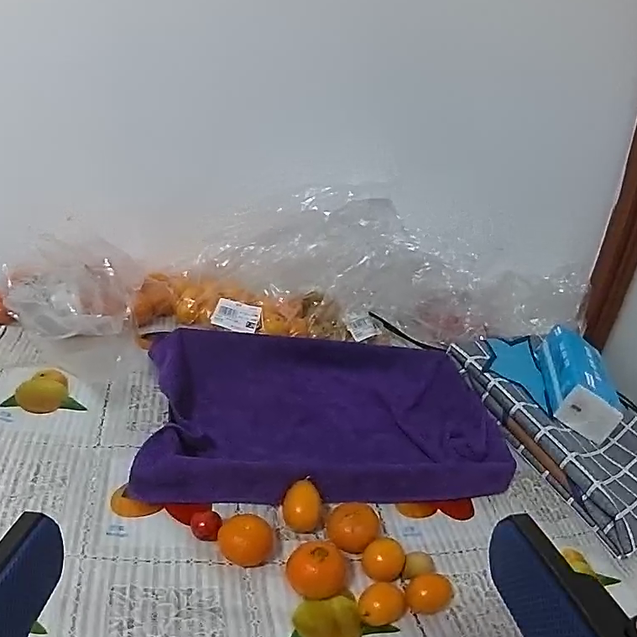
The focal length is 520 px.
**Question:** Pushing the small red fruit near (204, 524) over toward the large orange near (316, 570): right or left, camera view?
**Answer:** Right.

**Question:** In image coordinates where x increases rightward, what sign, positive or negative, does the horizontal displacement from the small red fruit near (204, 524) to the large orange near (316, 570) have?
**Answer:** Positive.

